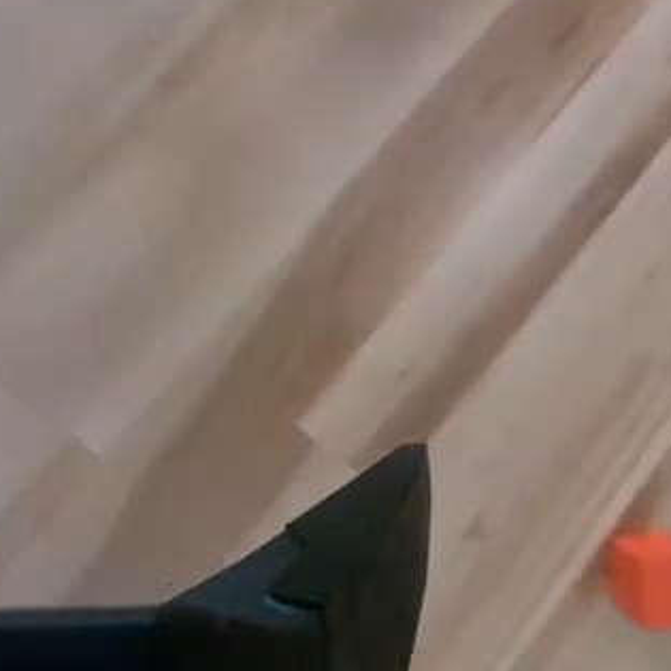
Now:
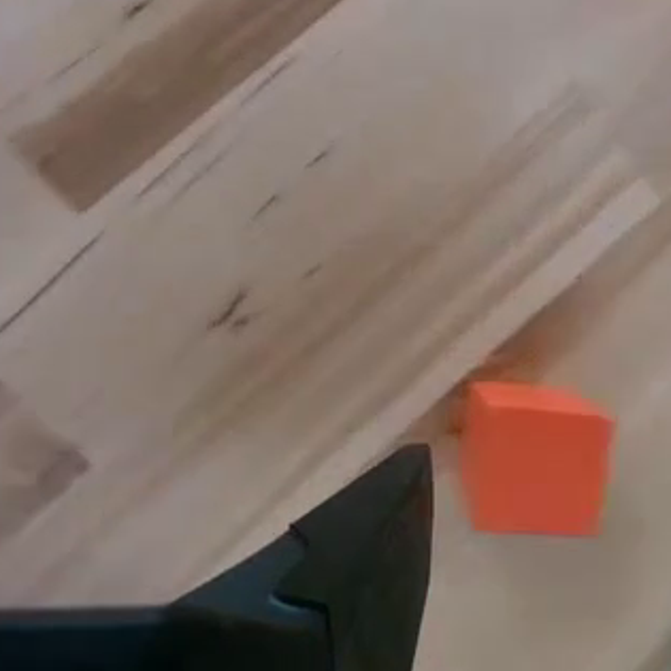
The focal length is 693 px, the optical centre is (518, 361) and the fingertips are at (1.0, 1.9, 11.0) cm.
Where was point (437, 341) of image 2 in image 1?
[589, 518]
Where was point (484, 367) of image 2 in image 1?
[617, 527]
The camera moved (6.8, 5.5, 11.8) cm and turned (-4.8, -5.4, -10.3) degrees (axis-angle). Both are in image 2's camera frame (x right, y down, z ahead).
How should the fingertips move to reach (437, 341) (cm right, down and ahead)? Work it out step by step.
Same point in image 1: (589, 518)
Lens distortion: small
With the camera's turn undone = (589, 518) rotated by (4.8, 5.4, 10.3) degrees = (630, 476)
Disparity in x = 630 - 437 = 193 px
Pixels from centre = 630 - 518 = 112 px
Depth = (focal length · move right - pixels from centre · move ahead) / disparity = (693 · 6.8 - 112 · 11.8) / 193 = (4712.4 - 1321.6) / 193 = 3390.8 / 193 = 17.6 cm
Right of the camera = (x - centre x) · depth / focal length = (437 - 518) · 17.6 / 693 = -2.1 cm
Down from the camera = (y - centre y) · depth / focal length = (341 - 361) · 17.6 / 693 = -0.5 cm
Offset = (right, down, depth) - fingertips = (-2.1, -0.5, 17.6) - (1.0, 1.9, 11.0) = (-3.1, -2.4, 6.6) cm
Between the fingers? no
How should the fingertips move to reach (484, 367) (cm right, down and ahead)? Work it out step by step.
Same point in image 1: (617, 527)
Lens distortion: small
With the camera's turn undone = (617, 527) rotated by (4.8, 5.4, 10.3) degrees = (656, 490)
Disparity in x = 656 - 484 = 172 px
Pixels from centre = 656 - 518 = 138 px
Depth = (focal length · move right - pixels from centre · move ahead) / disparity = (693 · 6.8 - 138 · 11.8) / 172 = (4712.4 - 1628.4) / 172 = 3084 / 172 = 17.9 cm
Right of the camera = (x - centre x) · depth / focal length = (484 - 518) · 17.9 / 693 = -0.9 cm
Down from the camera = (y - centre y) · depth / focal length = (367 - 361) · 17.9 / 693 = 0.2 cm
Offset = (right, down, depth) - fingertips = (-0.9, 0.2, 17.9) - (1.0, 1.9, 11.0) = (-1.9, -1.7, 6.9) cm
Between the fingers? no
